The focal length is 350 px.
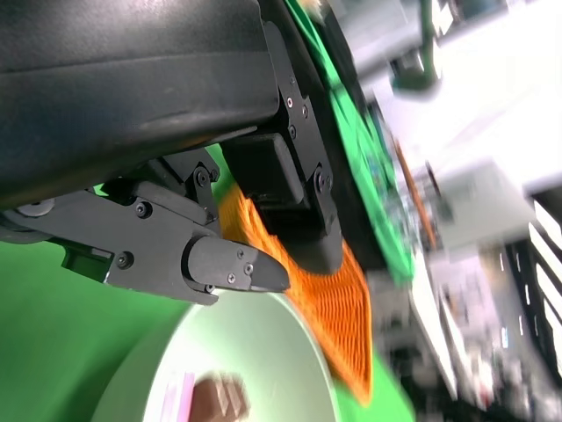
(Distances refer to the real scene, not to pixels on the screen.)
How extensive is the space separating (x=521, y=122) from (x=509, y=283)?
13.407 ft

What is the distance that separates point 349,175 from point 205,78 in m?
0.90

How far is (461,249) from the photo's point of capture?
1.37 meters

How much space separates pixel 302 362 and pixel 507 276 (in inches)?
231.56

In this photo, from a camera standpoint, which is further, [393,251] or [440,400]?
[440,400]

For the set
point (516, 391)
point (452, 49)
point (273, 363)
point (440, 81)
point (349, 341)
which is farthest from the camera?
point (516, 391)

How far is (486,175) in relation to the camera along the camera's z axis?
62.36 inches

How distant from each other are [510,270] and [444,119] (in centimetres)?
410.7

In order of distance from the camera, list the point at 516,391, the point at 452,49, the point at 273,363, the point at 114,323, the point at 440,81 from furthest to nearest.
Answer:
1. the point at 516,391
2. the point at 452,49
3. the point at 440,81
4. the point at 273,363
5. the point at 114,323

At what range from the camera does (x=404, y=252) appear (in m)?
1.11

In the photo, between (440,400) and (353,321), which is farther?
(440,400)

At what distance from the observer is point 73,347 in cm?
21.7

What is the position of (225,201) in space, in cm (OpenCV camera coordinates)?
(-7.0, -1.1, 38.8)

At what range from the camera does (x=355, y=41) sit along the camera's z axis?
5.890 ft

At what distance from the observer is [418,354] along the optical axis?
1816 millimetres

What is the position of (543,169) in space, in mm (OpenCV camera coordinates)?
(1593, -265, 2110)

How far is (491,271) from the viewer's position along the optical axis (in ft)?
16.92

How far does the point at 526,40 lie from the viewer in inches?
69.07

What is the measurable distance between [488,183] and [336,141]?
3.299 ft

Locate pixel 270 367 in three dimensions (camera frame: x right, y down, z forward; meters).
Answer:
(-0.014, 0.134, 0.296)

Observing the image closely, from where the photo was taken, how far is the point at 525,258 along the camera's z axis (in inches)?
191.57

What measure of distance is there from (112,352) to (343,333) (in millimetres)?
332

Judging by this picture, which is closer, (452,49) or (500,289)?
(452,49)
